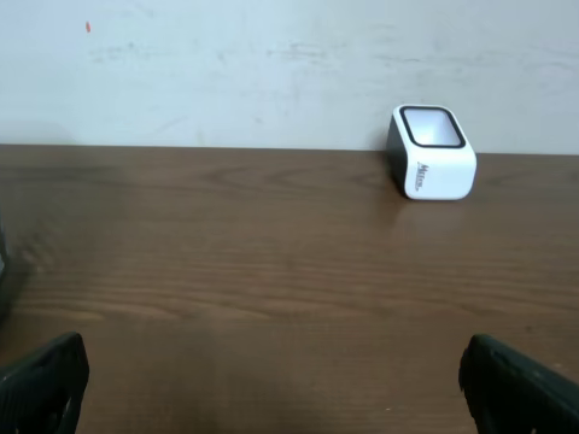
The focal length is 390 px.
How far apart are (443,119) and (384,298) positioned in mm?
293

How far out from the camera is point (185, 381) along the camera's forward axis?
0.27m

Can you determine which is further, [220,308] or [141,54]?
[141,54]

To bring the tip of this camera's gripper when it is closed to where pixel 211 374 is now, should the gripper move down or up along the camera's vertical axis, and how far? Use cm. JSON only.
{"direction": "down", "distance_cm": 7.9}

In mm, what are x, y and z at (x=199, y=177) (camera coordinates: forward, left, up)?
(531, 123, 54)

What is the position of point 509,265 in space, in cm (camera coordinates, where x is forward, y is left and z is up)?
(40.5, -22.3, -5.0)

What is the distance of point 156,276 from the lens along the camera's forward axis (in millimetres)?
359

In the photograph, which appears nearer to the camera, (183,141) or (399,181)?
(399,181)

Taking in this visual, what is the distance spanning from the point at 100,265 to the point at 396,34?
0.48 metres

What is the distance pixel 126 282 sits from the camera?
0.35 meters

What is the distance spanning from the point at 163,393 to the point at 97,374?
52mm

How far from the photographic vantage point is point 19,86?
1.802 ft

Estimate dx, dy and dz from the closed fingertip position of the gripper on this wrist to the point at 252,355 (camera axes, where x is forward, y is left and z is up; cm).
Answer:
(19.9, 2.3, -7.0)

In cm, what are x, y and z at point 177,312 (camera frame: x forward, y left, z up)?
(32.4, 9.4, -8.0)

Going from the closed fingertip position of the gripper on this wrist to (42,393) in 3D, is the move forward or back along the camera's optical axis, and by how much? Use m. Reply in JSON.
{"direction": "back", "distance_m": 0.018}

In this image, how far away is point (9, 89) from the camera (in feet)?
1.80

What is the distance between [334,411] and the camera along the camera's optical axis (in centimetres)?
26.0

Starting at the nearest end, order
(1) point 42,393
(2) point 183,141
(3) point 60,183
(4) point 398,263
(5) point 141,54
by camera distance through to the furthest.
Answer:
(1) point 42,393 < (4) point 398,263 < (3) point 60,183 < (5) point 141,54 < (2) point 183,141

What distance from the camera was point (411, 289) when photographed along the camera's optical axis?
1.202 ft

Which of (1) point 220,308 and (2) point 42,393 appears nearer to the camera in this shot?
(2) point 42,393

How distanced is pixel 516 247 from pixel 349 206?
18.7cm

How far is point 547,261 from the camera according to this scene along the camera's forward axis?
417 mm

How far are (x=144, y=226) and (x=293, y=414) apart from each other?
0.867ft

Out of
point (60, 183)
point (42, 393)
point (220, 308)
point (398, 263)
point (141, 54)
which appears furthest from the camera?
point (141, 54)

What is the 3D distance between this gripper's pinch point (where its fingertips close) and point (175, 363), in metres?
0.22

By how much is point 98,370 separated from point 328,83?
1.557 ft

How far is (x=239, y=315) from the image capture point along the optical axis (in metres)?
0.33
